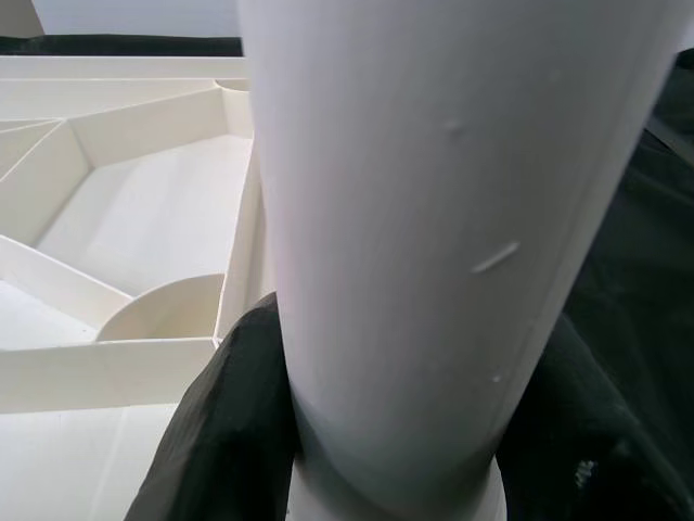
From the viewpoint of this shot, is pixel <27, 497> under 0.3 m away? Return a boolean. true
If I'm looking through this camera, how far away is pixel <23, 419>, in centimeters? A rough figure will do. 16
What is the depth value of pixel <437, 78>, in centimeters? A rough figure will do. 4
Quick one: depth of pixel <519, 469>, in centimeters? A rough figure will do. 6
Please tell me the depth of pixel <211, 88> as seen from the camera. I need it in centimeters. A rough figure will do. 32
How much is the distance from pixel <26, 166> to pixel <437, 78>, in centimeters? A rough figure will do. 29
